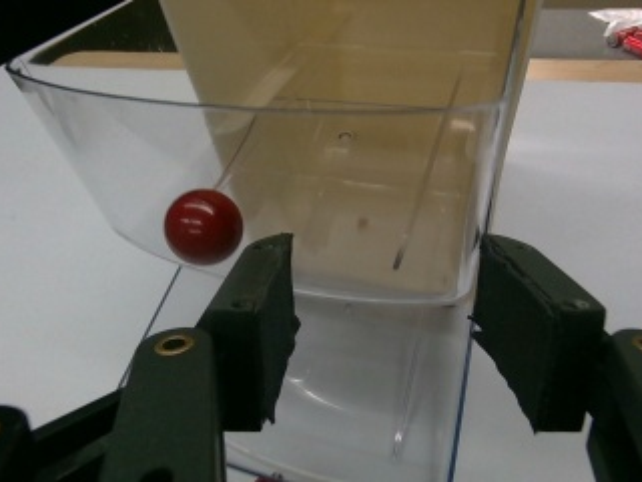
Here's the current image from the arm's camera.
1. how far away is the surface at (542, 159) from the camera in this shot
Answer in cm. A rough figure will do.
32cm
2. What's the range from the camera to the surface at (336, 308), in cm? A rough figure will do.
25cm
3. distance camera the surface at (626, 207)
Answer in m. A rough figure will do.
0.27m
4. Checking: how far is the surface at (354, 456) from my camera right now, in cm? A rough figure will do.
19cm
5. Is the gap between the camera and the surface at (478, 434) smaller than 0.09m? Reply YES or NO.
NO
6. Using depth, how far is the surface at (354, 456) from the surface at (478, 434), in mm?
57mm
